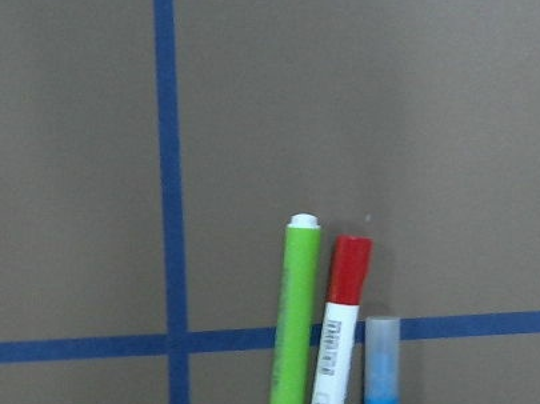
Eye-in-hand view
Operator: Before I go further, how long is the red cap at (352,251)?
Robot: Around 1.2 in.
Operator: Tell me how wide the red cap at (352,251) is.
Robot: Around 0.7 in.
